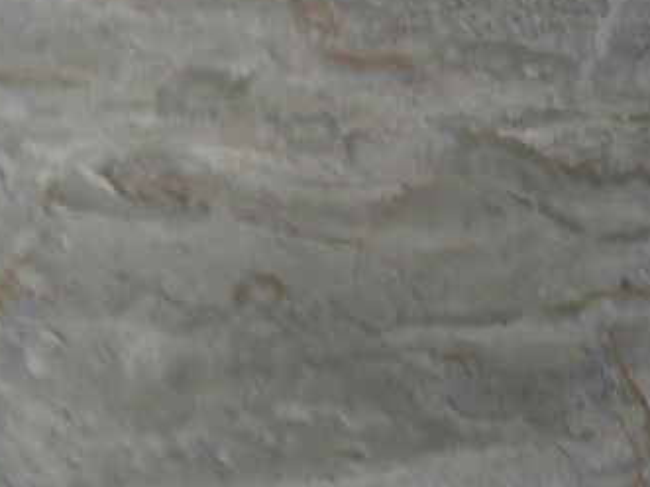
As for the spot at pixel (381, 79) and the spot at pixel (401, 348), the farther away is the spot at pixel (381, 79).
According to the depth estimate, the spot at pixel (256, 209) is 9.2 inches from the camera.
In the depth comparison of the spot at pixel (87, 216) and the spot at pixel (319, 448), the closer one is the spot at pixel (319, 448).
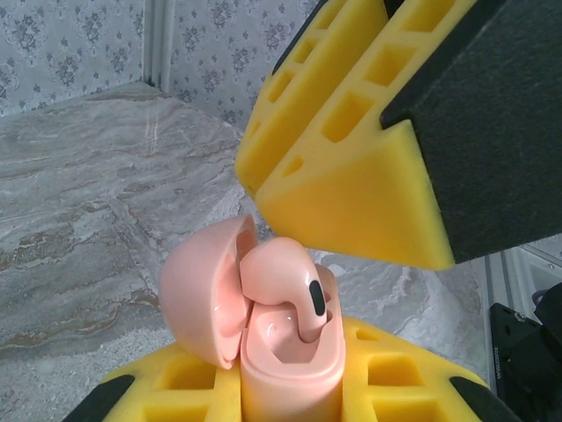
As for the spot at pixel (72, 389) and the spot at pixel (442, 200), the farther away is the spot at pixel (72, 389).
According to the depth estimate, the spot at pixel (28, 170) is 16.7 inches from the camera.
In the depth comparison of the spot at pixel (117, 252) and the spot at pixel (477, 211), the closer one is the spot at pixel (477, 211).
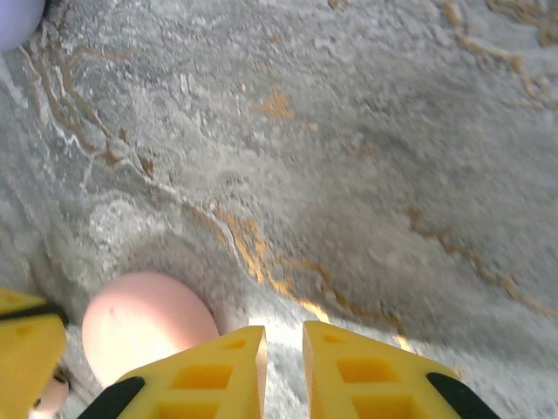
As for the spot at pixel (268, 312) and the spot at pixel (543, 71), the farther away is the spot at pixel (268, 312).
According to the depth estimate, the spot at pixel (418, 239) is 3.5 inches from the camera.
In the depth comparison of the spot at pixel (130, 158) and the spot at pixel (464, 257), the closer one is the spot at pixel (464, 257).
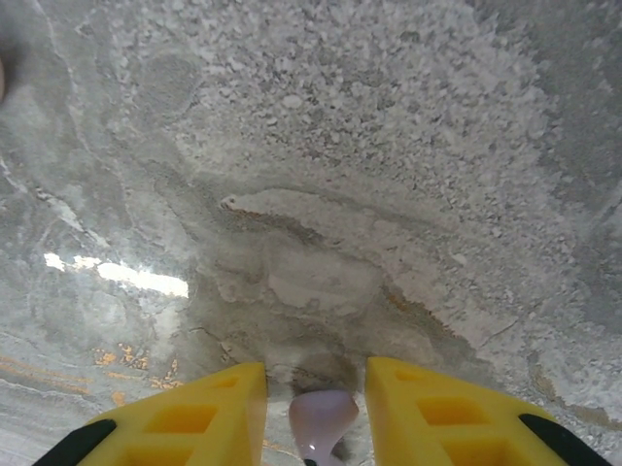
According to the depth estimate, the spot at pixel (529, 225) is 3.2 inches from the camera.
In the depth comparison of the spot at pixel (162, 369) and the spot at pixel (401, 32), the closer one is the spot at pixel (401, 32).
